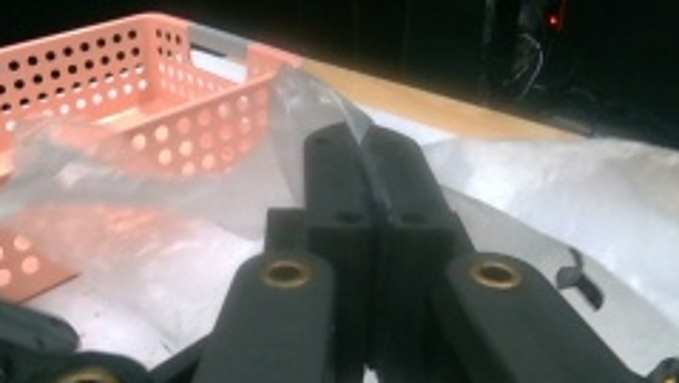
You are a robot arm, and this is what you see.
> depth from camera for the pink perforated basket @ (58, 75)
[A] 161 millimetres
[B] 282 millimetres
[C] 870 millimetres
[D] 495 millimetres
[D] 495 millimetres
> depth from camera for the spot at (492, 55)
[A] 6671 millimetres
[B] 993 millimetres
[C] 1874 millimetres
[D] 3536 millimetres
[C] 1874 millimetres
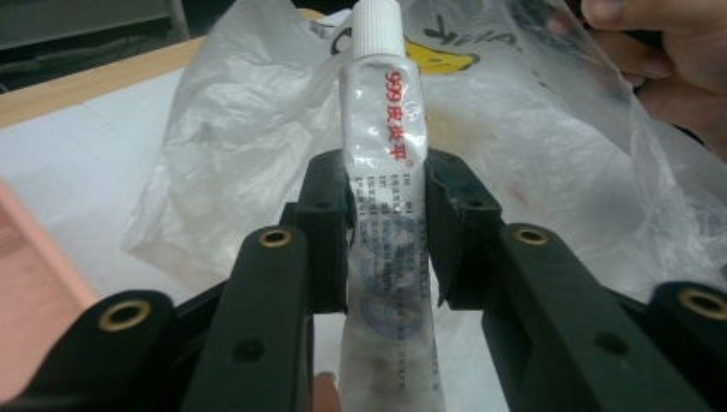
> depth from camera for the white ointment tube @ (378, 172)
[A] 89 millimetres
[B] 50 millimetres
[A] 89 millimetres
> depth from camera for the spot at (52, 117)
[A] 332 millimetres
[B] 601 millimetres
[A] 332 millimetres
